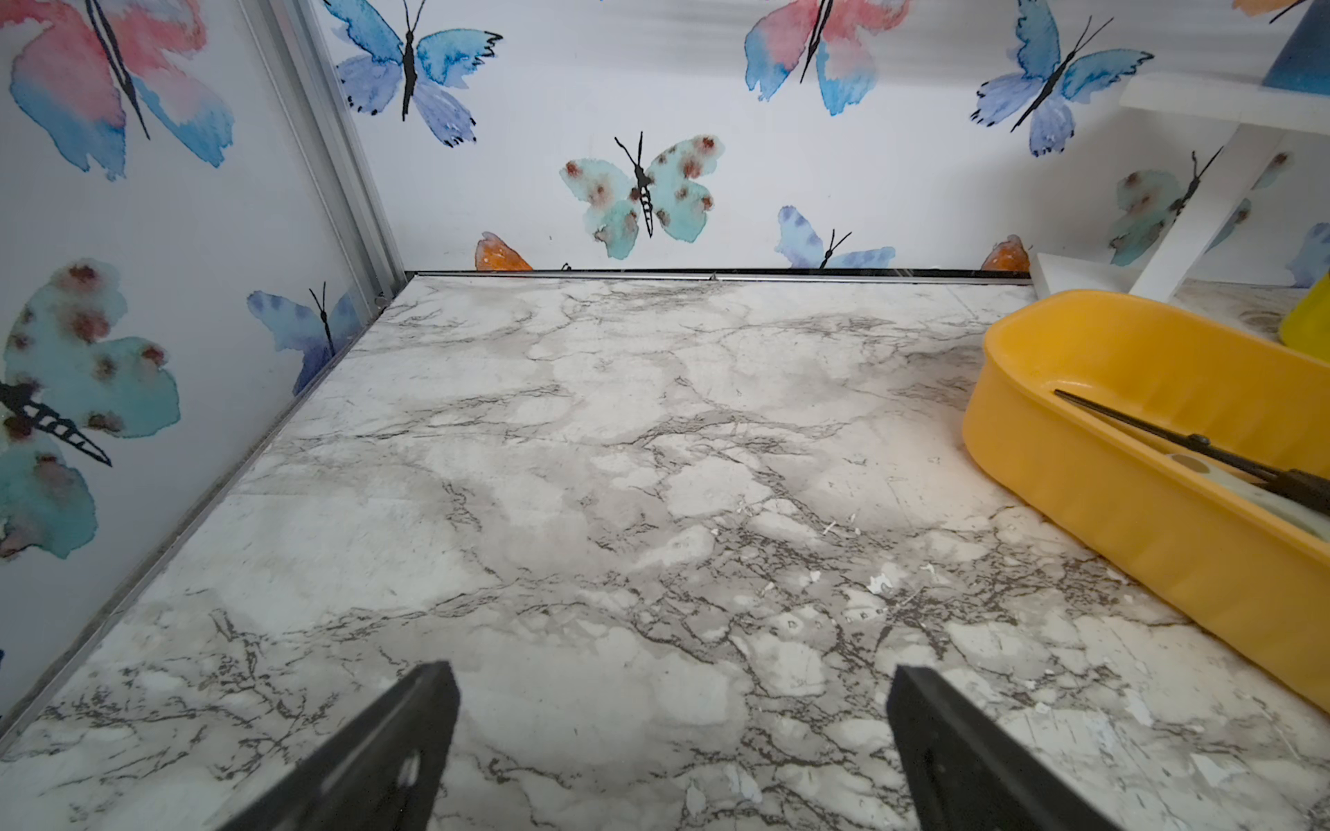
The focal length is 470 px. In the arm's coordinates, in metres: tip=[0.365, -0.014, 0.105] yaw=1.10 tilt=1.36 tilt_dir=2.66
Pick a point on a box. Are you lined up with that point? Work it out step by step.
Box: pixel (1151, 555)
Where the gripper would land if lowered straight down: (666, 827)
Error right in the picture ~ 0.216 m
Error up in the picture ~ 0.084 m
Picture right, in the arm's axes = (cos(yaw), sin(yaw)) = (cos(1.10), sin(1.10)) = (0.454, 0.891)
Picture up, in the arm's axes = (-sin(yaw), cos(yaw)) = (-0.891, 0.454)
Move = error right * picture right + error up * picture up = 0.216 * (0.454, 0.891) + 0.084 * (-0.891, 0.454) = (0.023, 0.231) m
Target = tip + move = (0.365, -0.014) + (0.023, 0.231) = (0.388, 0.217) m
Length of the move = sqrt(0.023**2 + 0.231**2) = 0.232 m
Lined up (within 0.02 m)? 0.232 >= 0.02, so no
